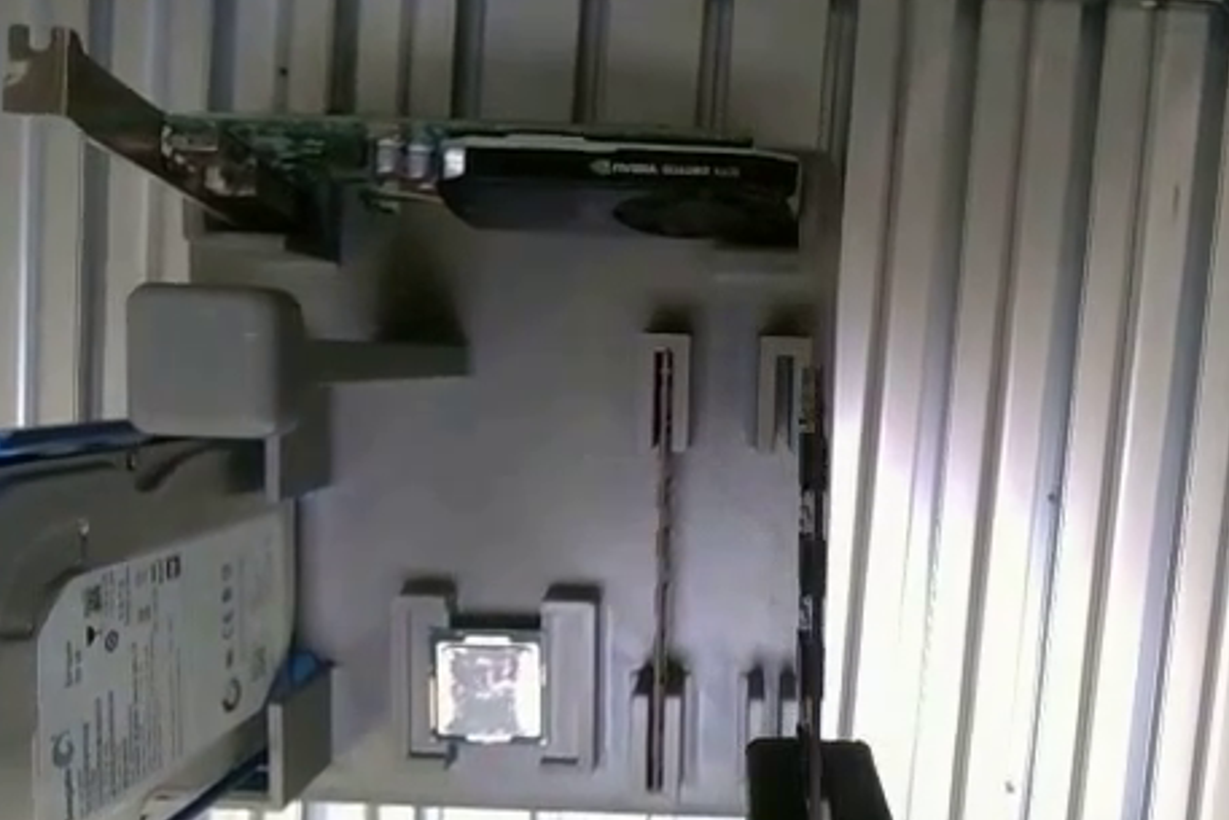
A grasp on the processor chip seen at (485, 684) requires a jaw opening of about 4 cm.
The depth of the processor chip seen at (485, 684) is 33 cm.
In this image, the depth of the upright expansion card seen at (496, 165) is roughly 26 cm.
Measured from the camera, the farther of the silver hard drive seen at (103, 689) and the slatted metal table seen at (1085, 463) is the slatted metal table.
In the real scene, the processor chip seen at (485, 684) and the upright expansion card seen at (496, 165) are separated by 16 cm, point to point.
